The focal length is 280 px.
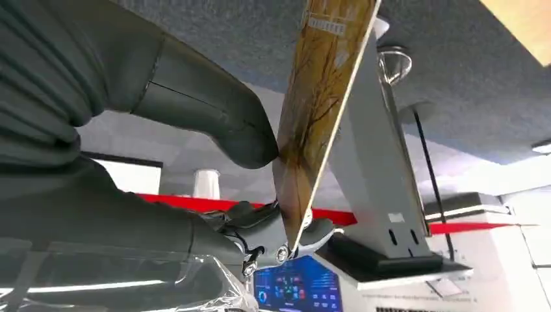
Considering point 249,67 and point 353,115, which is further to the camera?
point 249,67

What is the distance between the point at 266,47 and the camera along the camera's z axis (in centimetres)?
133.0

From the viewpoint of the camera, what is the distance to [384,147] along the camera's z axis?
40.22 inches

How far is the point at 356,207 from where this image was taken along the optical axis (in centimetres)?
93.4

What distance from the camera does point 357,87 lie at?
1.08 meters

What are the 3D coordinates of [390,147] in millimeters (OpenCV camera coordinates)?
(423, -36, 1034)

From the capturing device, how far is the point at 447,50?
142.2 centimetres

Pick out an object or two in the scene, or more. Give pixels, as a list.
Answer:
- glossy golden-brown card (318, 110)

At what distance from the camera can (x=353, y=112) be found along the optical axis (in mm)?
1030

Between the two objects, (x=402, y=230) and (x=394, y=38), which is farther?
(x=394, y=38)

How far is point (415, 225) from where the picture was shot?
0.92 metres

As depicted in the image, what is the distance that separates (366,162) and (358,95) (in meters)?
0.28

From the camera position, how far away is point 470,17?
4.044 feet

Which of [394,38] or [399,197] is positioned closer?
[399,197]

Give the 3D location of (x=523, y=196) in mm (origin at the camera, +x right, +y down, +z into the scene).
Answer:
(4036, 635, 4541)

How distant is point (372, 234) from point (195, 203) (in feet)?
1.76

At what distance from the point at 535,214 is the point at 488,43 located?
4.50m

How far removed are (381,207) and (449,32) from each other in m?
0.98
